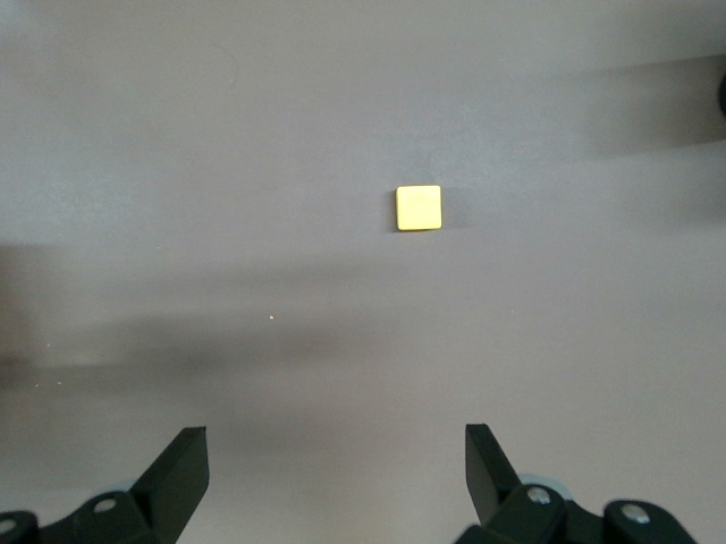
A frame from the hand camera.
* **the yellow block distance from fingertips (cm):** 37.2
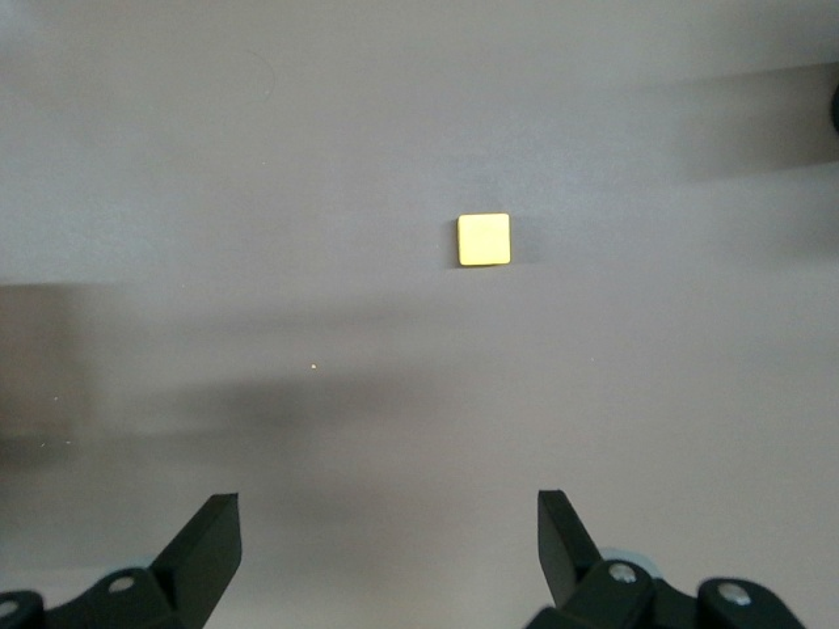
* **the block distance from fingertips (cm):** 37.2
